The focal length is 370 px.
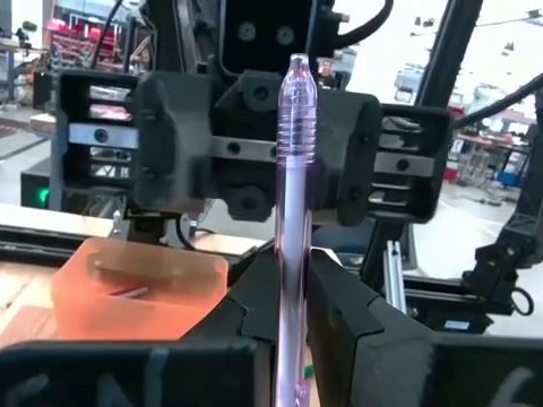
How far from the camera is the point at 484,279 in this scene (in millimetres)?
664

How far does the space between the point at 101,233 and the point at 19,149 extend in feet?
11.937

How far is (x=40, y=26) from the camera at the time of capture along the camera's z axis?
4.596 m

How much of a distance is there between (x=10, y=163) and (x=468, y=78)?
545.1cm

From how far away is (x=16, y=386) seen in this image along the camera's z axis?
3.4 centimetres

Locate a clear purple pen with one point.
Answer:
(299, 170)

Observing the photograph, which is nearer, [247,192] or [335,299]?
[335,299]

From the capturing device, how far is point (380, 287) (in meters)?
0.592

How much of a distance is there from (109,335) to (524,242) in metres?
0.639

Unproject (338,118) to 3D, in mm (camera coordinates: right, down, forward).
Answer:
(28, -35, 153)

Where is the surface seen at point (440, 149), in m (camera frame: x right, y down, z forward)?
(0.084, -0.027, 0.184)

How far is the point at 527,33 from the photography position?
15.607ft

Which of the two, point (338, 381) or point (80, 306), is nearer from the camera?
point (338, 381)

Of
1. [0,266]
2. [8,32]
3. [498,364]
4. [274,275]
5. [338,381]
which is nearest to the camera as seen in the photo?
[498,364]

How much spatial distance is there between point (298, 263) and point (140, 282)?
462mm

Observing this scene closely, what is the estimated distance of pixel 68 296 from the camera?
1.208 feet

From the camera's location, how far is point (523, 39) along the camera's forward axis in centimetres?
478.2

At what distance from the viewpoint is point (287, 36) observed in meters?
0.181
